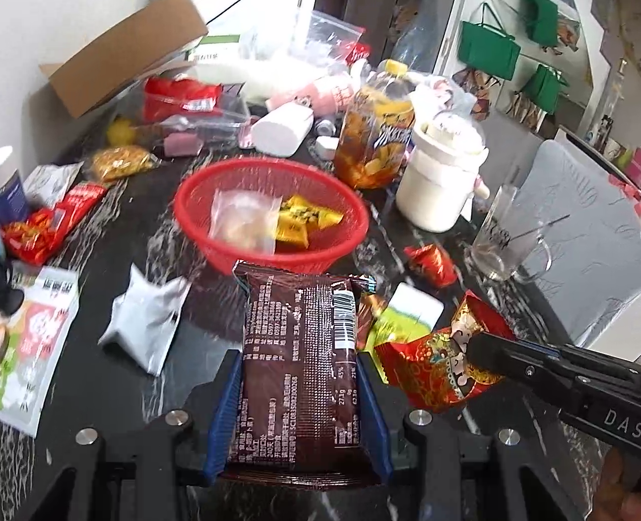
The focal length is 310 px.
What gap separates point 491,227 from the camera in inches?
13.79

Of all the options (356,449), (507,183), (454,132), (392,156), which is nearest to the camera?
(356,449)

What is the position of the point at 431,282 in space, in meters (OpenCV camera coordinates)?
(0.127, 0.024, 0.336)

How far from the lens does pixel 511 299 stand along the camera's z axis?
353 mm

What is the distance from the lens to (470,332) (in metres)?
0.147

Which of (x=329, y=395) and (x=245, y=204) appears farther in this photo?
(x=245, y=204)

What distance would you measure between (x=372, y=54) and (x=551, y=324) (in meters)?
3.261

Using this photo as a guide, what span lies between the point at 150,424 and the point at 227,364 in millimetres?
38

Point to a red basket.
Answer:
(195, 210)

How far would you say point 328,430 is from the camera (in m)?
0.094

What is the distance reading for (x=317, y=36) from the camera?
1.825 feet

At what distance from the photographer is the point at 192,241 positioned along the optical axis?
0.296m

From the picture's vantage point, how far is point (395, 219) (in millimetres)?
419

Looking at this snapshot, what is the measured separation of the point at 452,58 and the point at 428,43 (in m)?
0.253

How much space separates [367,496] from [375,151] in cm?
39.9

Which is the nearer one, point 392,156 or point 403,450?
point 403,450

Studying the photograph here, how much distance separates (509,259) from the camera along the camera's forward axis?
348 mm

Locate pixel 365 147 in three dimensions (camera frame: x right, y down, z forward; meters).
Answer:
(0.064, -0.158, 0.410)
